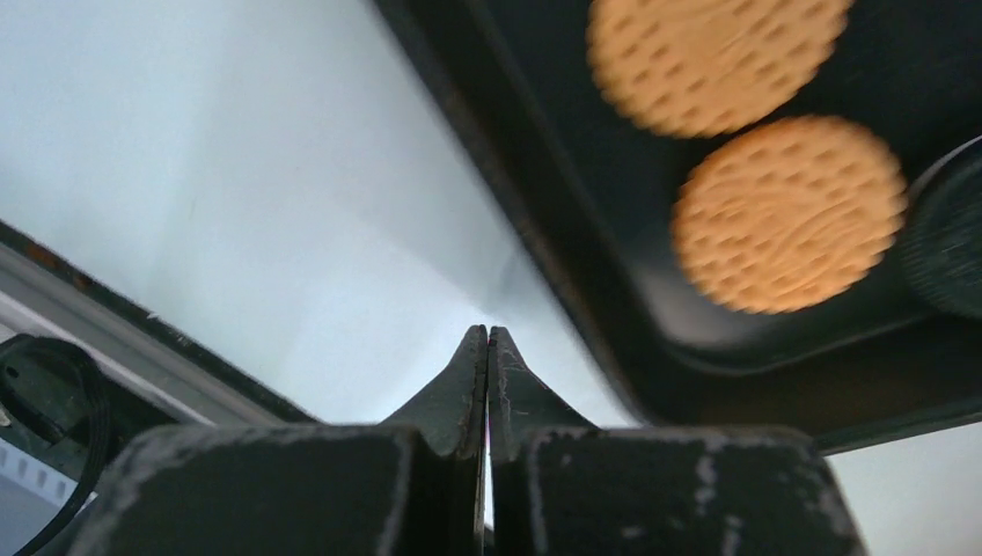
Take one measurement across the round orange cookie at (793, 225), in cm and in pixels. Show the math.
Physical size ≈ 4.7 cm
Edges: (760, 127), (819, 302)
Size in pixels = √((819 − 760)² + (302 − 127)²) = 185 px
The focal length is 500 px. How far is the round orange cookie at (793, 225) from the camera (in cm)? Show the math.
Depth = focal length × physical size / size in pixels = 500 × 4.7 / 185 = 12.7 cm
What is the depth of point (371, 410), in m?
0.19
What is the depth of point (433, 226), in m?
0.15
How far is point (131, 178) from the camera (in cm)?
16.5
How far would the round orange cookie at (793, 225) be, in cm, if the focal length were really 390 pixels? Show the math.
Depth = focal length × physical size / size in pixels = 390 × 4.7 / 185 = 9.9 cm
